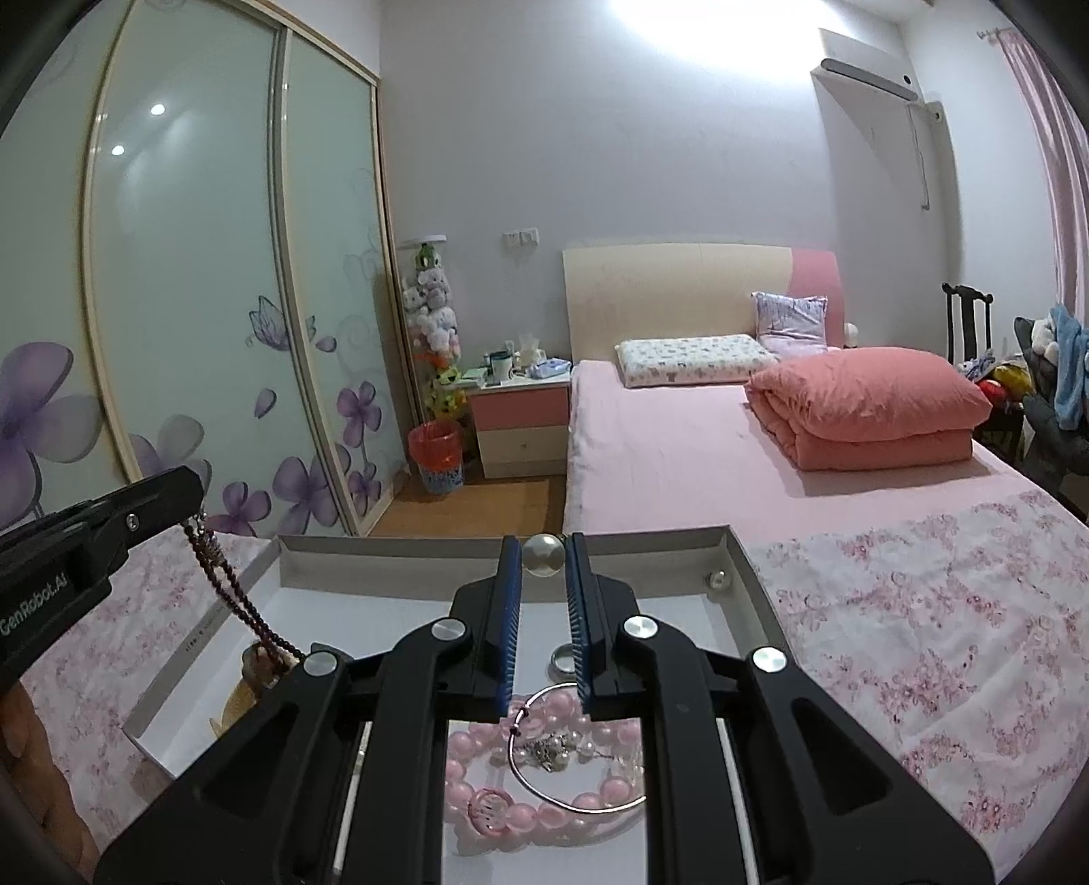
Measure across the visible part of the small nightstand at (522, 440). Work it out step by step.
Actual span ≈ 46.6 cm
Opposite edges: (518, 375), (525, 476)
Span in the image = sqrt((525 - 518)^2 + (476 - 375)^2) = 101 px
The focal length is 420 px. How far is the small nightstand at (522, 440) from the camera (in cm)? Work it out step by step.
Distance from the camera = focal length * actual span / span in the image = 420 * 46.6 / 101 = 193.8 cm
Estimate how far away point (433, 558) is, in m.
0.261
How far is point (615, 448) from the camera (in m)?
1.158
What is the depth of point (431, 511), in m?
1.783
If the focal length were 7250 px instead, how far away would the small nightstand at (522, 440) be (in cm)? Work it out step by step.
Distance from the camera = focal length * actual span / span in the image = 7250 * 46.6 / 101 = 3345.0 cm
